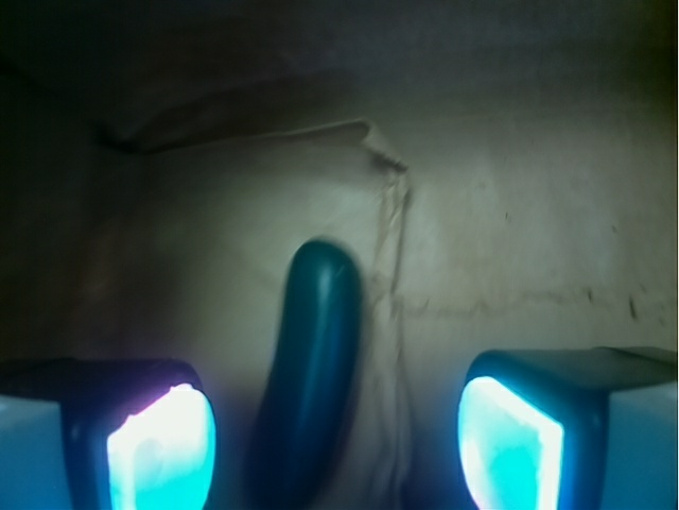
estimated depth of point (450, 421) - 0.108 m
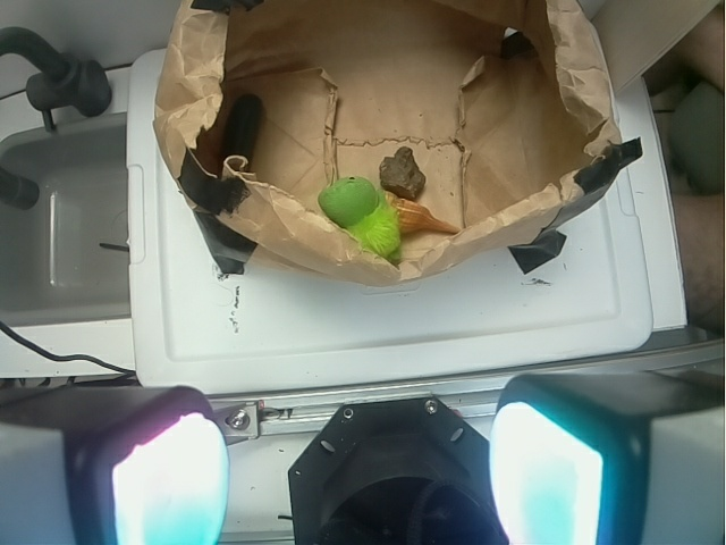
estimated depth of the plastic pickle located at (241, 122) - 0.294 m
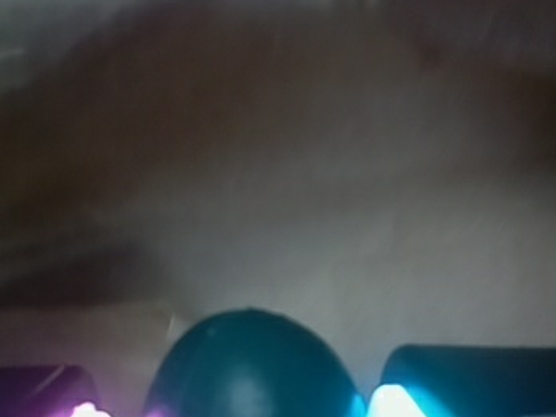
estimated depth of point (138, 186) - 0.148 m
